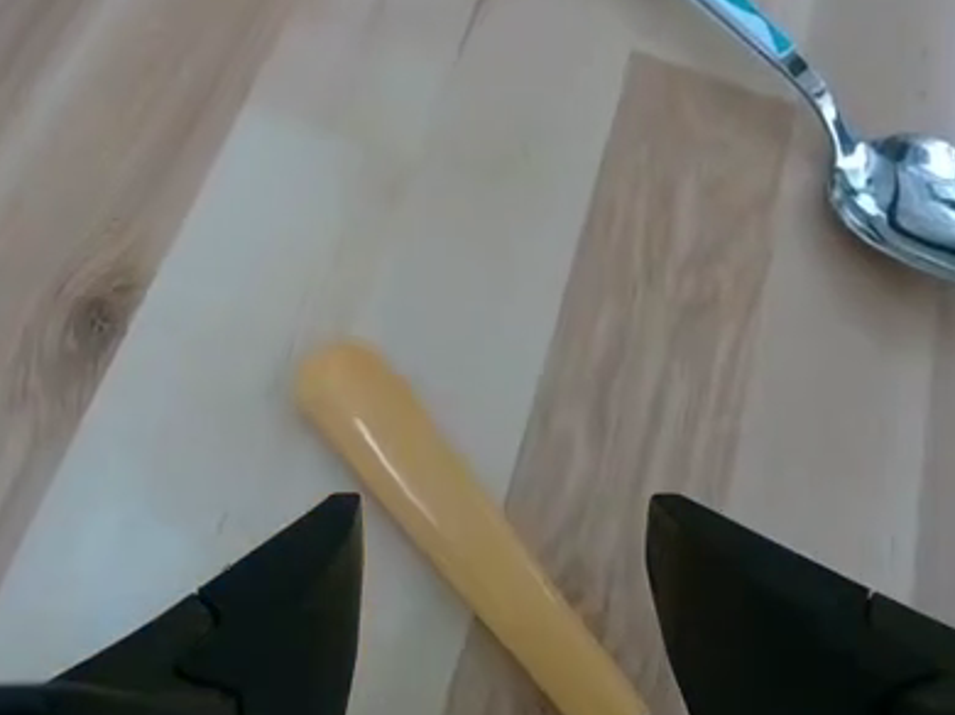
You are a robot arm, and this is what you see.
Q: How long is a straight line from the fingertips to the orange handle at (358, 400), in millimetres? Tell me briefly.
A: That's about 63 mm.
